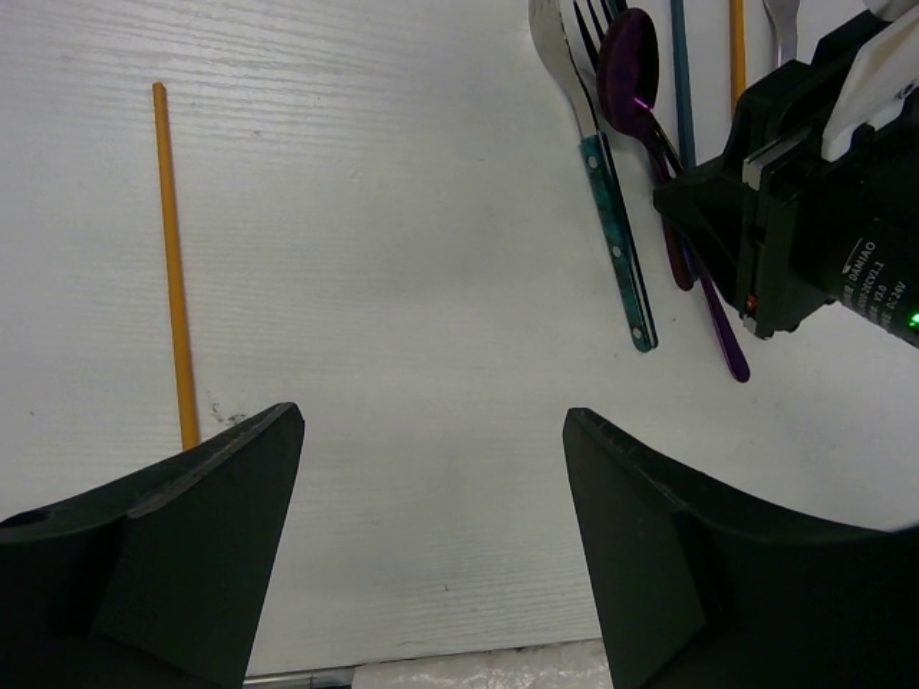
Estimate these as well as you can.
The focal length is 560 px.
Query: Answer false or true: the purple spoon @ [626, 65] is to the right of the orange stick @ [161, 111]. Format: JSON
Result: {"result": "true"}
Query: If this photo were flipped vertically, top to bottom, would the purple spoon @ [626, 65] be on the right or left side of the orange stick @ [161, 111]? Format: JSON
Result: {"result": "right"}
